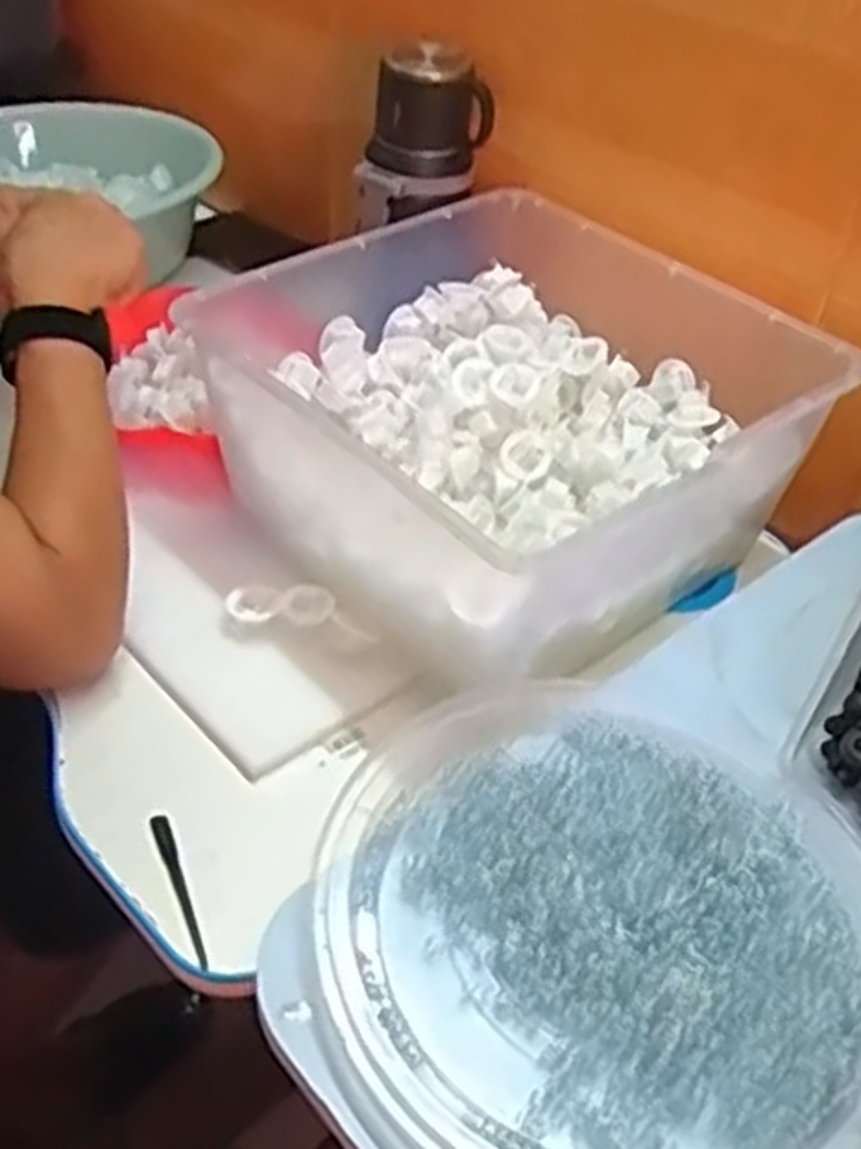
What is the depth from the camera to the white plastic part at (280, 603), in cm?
66.7
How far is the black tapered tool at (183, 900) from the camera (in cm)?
55.5
